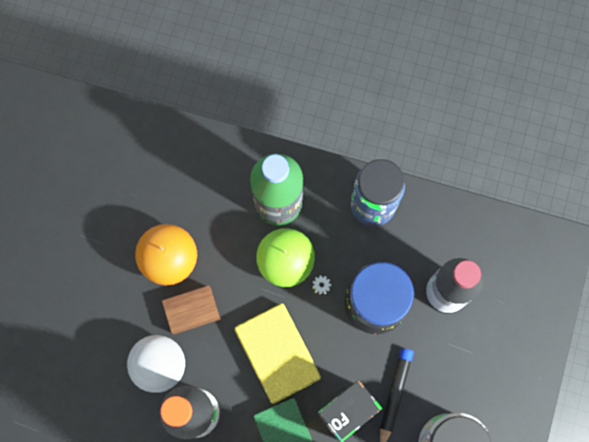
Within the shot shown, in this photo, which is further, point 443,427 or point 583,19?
point 583,19

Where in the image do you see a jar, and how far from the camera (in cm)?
(377, 192), 113.4 cm

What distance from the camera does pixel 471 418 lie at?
1.112m

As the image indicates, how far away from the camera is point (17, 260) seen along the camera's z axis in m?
1.248

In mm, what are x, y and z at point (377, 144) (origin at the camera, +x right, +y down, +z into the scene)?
(174, -160, 1946)

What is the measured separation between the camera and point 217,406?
1.158 m

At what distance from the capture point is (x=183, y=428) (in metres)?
1.034

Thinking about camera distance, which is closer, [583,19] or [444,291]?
[444,291]

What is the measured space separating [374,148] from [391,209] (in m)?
0.785

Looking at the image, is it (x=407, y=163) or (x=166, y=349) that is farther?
(x=407, y=163)

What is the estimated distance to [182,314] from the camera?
1209 mm

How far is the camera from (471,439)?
1106 millimetres

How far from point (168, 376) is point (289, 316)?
173 millimetres

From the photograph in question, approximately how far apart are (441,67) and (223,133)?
2.738 ft

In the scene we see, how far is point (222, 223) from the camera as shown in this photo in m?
1.258

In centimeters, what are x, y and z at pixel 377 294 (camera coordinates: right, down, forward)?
(10.1, 8.9, 113.2)

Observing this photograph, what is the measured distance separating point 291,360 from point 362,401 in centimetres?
12.1

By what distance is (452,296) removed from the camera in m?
1.113
